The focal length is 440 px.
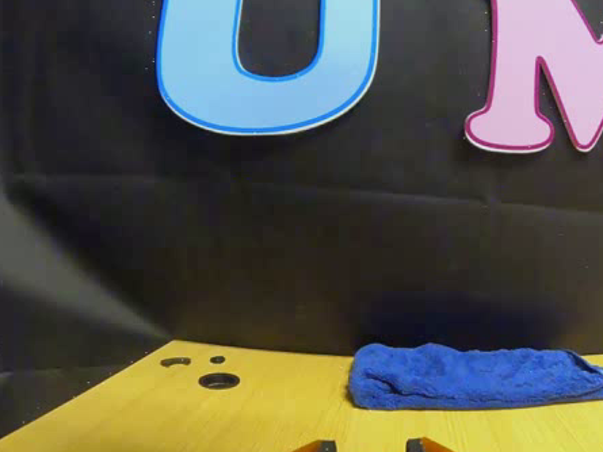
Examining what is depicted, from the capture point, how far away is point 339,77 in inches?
19.50

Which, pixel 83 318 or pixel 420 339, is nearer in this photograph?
pixel 420 339

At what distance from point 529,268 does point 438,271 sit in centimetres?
12.7

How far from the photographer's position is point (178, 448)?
359 millimetres

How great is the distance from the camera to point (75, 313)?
0.656 m

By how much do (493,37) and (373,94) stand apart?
0.580ft

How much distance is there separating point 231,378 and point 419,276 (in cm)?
29.6

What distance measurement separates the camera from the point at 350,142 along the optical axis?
20.56 inches

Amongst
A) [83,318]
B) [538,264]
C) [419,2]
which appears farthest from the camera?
[83,318]

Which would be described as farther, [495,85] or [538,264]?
[538,264]

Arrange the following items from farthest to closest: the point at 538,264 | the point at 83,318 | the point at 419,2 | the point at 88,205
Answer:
the point at 83,318, the point at 88,205, the point at 538,264, the point at 419,2

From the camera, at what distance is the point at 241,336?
65.8 cm

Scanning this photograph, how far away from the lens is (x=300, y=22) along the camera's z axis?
492mm

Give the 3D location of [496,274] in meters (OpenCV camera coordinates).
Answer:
(0.259, 0.072, 0.544)

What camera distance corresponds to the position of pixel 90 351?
67.7cm

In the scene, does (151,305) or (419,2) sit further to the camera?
(151,305)

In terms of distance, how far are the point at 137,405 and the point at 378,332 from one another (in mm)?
353

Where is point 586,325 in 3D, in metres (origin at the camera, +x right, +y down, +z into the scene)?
(0.419, 0.168, 0.540)

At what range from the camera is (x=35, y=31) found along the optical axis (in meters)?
0.539

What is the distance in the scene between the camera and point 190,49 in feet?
1.681

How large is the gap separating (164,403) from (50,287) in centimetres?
34.1

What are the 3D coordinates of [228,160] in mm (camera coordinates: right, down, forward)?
(-95, -95, 553)

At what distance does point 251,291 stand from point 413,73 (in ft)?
1.303
